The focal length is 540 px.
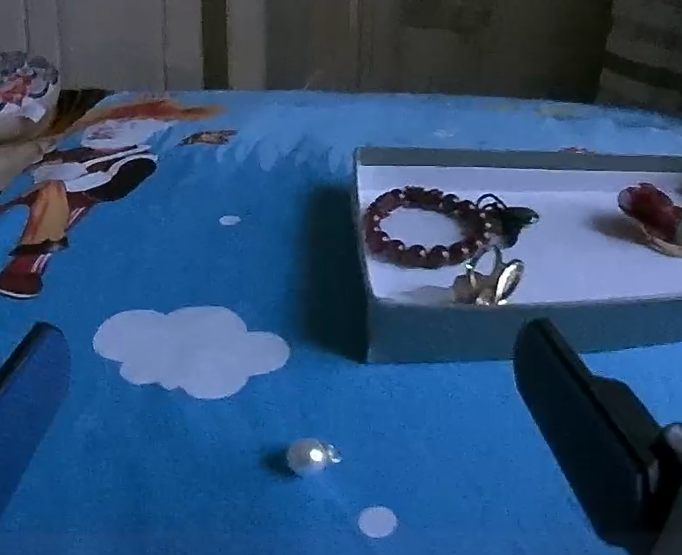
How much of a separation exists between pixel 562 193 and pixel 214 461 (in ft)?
1.001

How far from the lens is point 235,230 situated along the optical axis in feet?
1.076

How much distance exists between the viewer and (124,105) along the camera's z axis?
20.41 inches

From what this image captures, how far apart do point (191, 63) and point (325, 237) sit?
82.0 cm

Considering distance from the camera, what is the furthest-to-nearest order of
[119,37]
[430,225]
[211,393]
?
[119,37], [430,225], [211,393]

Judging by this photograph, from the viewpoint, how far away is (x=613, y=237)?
324mm

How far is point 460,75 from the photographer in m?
1.020

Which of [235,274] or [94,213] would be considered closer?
[235,274]

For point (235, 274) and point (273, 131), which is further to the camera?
point (273, 131)

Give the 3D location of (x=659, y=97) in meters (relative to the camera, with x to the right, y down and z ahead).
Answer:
(0.512, -0.257, 0.717)

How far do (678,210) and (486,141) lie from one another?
0.674ft

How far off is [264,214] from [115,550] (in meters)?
0.236

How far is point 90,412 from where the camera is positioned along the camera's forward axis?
0.660 ft

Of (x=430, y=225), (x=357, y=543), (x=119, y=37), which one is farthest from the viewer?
(x=119, y=37)

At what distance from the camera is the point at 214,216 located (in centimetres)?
34.1

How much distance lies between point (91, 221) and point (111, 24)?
818mm

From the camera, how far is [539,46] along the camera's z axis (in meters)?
0.986

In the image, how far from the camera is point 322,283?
0.285 m

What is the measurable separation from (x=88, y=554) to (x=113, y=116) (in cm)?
43.5

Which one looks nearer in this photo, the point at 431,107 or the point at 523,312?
the point at 523,312

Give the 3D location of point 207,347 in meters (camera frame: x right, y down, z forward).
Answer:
(-0.059, 0.033, 0.240)

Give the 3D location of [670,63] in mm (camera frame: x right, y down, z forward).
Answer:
(530, -305, 693)

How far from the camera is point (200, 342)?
0.795 ft
